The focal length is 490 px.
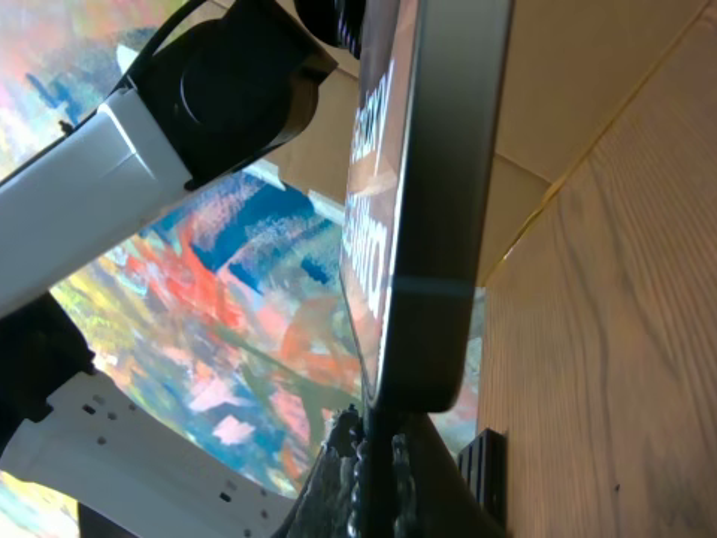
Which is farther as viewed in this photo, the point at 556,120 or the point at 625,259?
the point at 556,120

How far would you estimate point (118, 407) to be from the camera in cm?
33.4

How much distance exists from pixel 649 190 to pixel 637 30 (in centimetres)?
24.6

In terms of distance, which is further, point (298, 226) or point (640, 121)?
point (298, 226)

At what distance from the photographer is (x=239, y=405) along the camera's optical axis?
119.4 cm

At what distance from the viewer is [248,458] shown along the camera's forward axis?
4.262 feet

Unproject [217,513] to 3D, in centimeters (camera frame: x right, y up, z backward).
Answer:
(-9.3, -16.2, -32.1)

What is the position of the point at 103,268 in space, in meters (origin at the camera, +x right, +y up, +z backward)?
(-0.555, 0.002, -1.065)

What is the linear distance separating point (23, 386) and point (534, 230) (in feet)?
2.076

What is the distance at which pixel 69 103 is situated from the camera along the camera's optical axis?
0.904 m

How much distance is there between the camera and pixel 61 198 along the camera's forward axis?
0.761 ft

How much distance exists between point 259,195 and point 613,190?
1.886 feet

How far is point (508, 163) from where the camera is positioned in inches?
28.11

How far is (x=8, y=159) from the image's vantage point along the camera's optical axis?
3.332 ft

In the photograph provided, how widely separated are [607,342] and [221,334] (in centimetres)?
84.4

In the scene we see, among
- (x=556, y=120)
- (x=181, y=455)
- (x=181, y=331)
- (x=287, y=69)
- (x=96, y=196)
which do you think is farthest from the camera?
(x=181, y=331)

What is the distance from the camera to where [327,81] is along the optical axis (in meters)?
0.705

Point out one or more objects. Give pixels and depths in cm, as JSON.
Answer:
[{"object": "phone", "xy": [435, 195], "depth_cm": 5.4}]
